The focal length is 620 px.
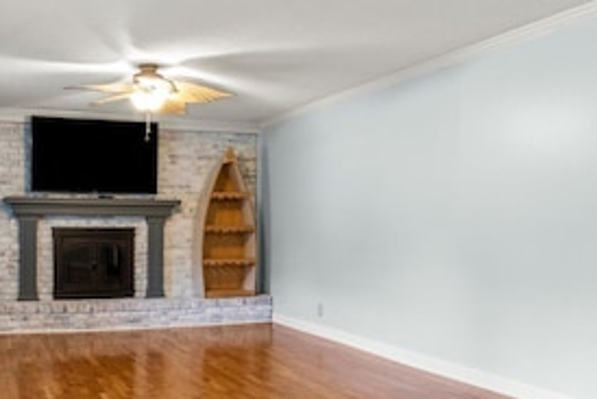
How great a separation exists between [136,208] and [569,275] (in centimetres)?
475

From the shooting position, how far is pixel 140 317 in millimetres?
7347

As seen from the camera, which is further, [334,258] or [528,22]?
[334,258]

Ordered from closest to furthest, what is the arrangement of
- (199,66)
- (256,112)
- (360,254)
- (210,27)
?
1. (210,27)
2. (199,66)
3. (360,254)
4. (256,112)

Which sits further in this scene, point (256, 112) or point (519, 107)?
point (256, 112)

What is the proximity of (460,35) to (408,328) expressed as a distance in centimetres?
244

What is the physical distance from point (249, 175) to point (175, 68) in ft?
10.4

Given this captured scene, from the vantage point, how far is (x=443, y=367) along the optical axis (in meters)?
5.29

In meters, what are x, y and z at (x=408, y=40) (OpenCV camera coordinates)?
(0.75, -1.16, 4.95)

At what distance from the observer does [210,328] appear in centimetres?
751

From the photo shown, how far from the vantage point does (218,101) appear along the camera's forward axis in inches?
266

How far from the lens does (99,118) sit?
714 centimetres

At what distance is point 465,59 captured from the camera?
5.28 metres

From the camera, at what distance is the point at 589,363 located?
14.0ft

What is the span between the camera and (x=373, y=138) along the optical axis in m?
6.26

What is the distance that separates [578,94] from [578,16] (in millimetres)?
486

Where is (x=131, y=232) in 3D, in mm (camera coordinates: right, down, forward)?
(-2078, 404, 7420)

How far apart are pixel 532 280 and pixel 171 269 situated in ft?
14.6

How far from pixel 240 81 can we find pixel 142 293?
307 cm

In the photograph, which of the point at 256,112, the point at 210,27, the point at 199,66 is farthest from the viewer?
the point at 256,112

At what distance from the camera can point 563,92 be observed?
179 inches

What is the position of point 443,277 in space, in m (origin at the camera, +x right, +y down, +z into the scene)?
(1.11, 0.65, 5.39)

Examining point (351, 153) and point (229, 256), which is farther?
point (229, 256)
